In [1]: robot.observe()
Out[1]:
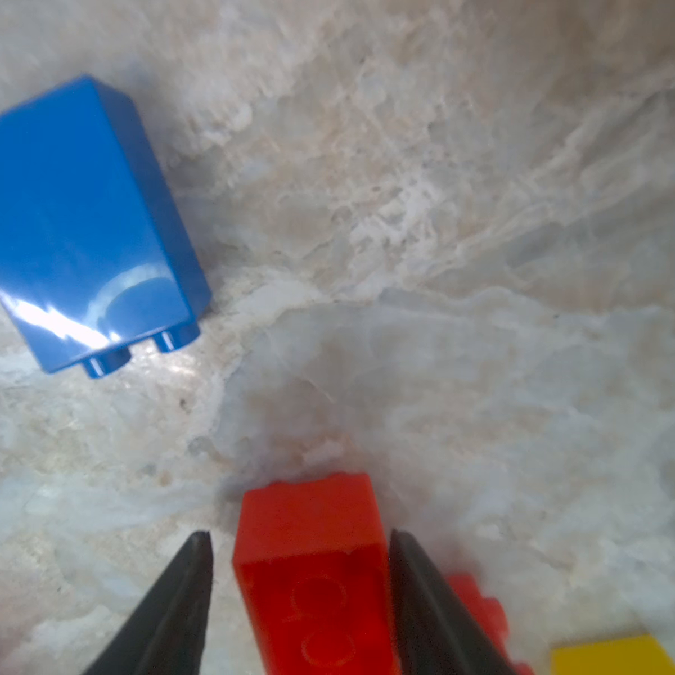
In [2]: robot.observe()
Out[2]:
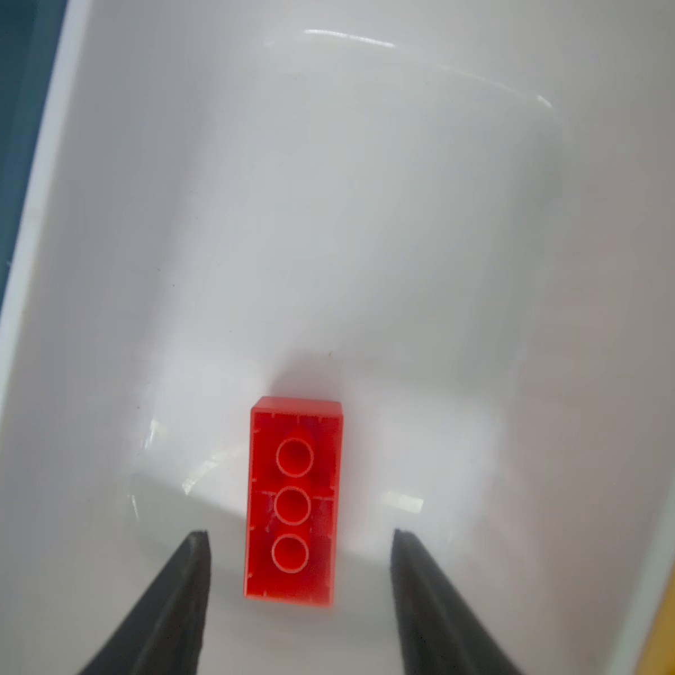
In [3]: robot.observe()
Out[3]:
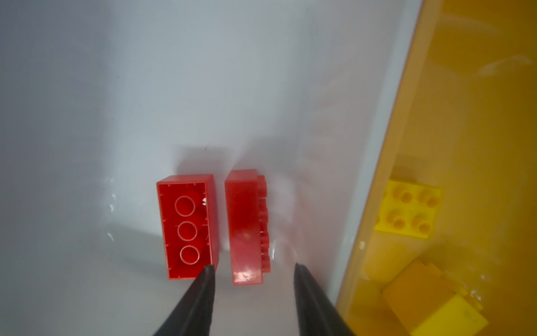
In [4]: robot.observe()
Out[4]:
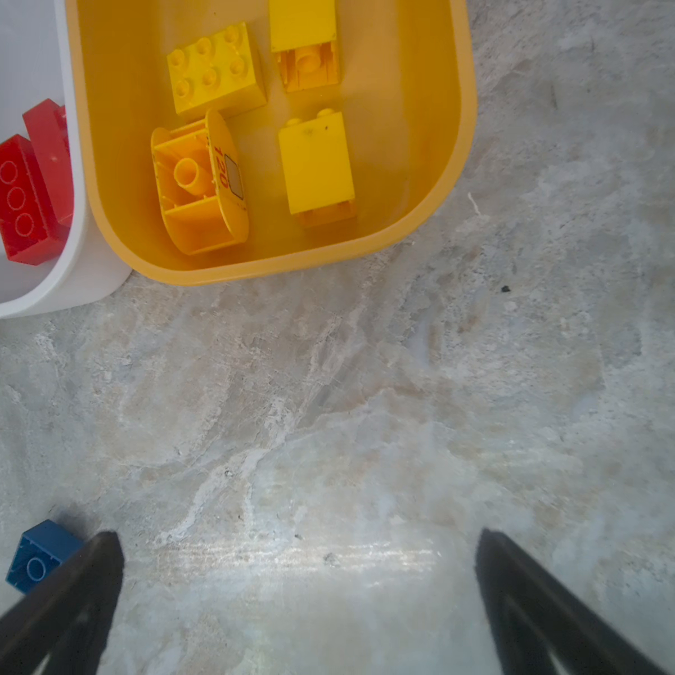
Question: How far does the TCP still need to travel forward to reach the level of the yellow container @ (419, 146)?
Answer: 15.4 cm

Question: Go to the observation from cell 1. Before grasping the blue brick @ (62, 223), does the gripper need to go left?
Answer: yes

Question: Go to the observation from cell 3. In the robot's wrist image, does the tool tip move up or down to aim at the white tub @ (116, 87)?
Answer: up

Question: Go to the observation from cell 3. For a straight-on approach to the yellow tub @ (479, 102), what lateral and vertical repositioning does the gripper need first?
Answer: right by 15.5 cm, then up by 6.7 cm

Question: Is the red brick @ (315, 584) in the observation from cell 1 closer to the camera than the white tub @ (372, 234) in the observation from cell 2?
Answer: yes

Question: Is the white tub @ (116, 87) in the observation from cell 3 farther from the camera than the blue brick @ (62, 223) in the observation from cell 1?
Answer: yes

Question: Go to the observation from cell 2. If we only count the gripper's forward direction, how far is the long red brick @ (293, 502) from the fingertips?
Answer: 3.2 cm

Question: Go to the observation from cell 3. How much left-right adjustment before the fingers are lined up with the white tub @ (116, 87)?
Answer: left by 9.2 cm

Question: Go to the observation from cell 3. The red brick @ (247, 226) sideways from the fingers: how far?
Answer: left by 0.4 cm

